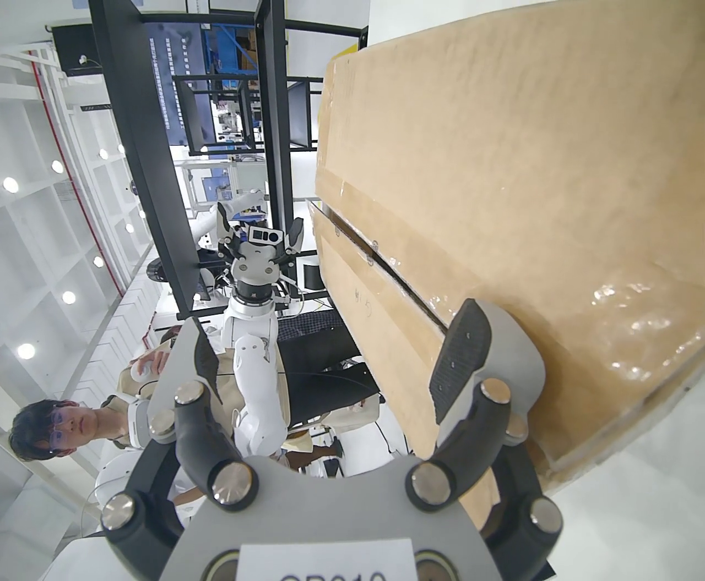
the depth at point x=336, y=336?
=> 0.995 m.
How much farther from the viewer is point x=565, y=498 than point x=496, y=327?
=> 0.164 m.
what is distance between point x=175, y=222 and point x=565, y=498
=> 0.969 m.
